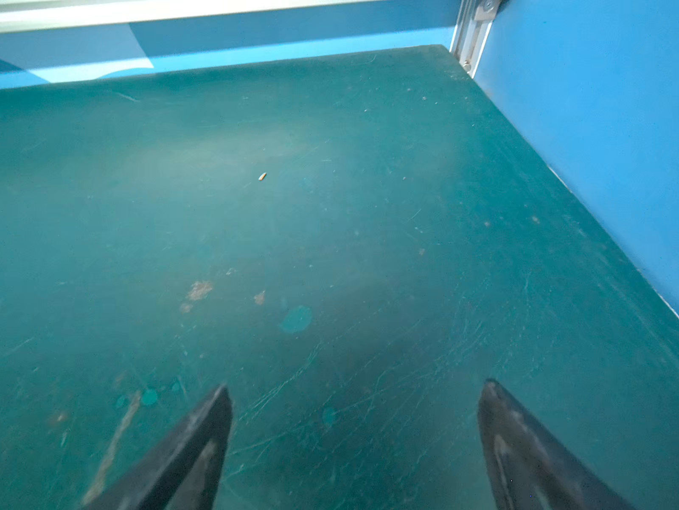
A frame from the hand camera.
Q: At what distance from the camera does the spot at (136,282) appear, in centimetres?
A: About 20 cm.
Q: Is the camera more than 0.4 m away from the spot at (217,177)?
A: no
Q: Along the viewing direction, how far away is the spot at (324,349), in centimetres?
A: Its depth is about 17 cm.
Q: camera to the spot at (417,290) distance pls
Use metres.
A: The spot at (417,290) sits about 0.19 m away.
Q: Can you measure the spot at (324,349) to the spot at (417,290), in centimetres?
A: About 7 cm apart.
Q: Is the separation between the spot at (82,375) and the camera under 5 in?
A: no
